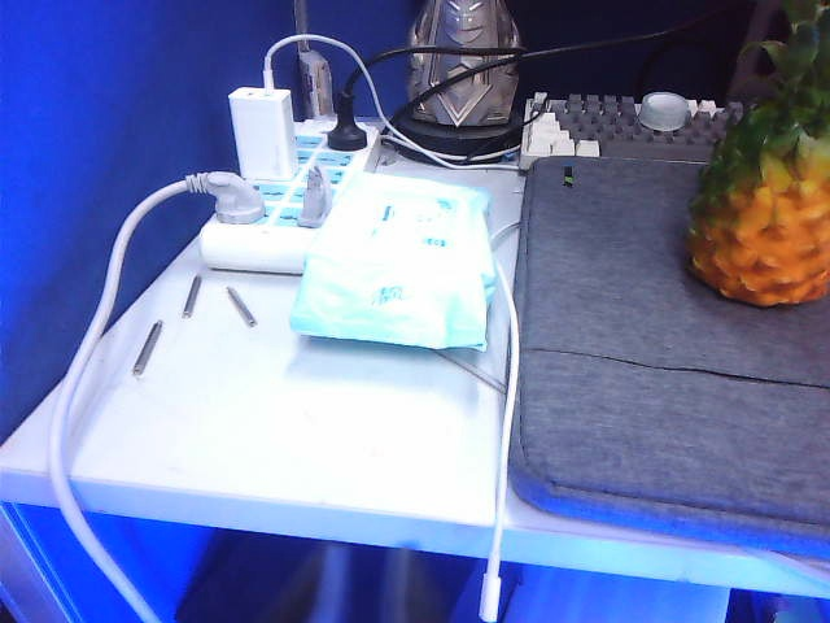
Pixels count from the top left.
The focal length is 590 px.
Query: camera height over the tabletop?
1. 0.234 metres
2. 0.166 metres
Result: 1. 0.234 metres
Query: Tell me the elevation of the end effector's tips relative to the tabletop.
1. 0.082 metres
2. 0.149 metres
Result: 2. 0.149 metres
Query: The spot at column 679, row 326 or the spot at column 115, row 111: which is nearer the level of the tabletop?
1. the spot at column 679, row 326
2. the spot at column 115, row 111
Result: 1. the spot at column 679, row 326
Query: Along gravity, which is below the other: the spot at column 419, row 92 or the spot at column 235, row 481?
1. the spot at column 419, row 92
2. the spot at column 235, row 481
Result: 2. the spot at column 235, row 481
